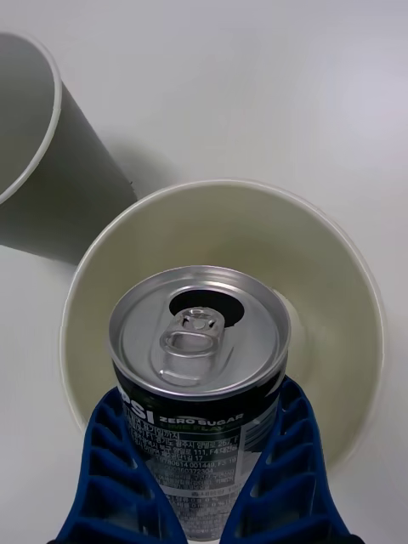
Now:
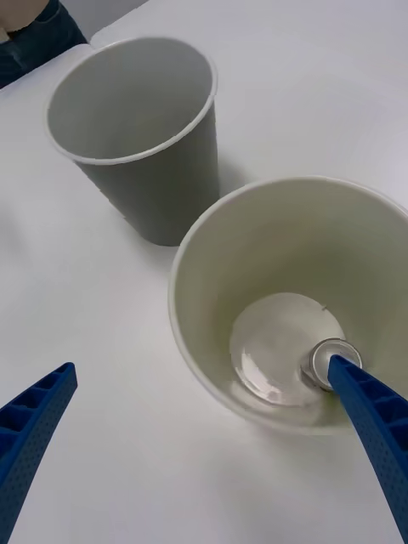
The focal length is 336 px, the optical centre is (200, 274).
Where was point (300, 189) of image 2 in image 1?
[178, 201]
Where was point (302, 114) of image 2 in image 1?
[194, 69]
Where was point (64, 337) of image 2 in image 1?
[13, 399]
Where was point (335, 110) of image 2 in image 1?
[228, 54]
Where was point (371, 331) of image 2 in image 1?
[316, 313]
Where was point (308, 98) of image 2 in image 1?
[197, 47]
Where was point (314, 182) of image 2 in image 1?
[190, 190]
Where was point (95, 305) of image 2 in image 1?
[35, 354]
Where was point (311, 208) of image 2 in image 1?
[203, 214]
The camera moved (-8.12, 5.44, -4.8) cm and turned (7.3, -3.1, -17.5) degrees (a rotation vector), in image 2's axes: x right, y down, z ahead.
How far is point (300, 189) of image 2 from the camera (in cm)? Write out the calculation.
Match in image 1: (178, 201)
Lens distortion: small
Corrected for the turn = (178, 201) rotated by (-7.3, 3.1, 17.5) degrees = (212, 244)
Parallax in x = 212 - 300 = -88 px
Pixels from centre = 212 - 200 = 12 px
Depth = (focal length * move right - pixels from centre * move ahead) / parallax = (336 * (-8.12) - 12 * (-4.8)) / (-88) = (-2728.32 - (-57.6)) / (-88) = -2670.72 / (-88) = 30.3 cm
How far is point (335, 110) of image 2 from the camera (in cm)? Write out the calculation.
Match in image 1: (228, 54)
Lens distortion: too large to triangulate
Depth ≈ 61.6 cm
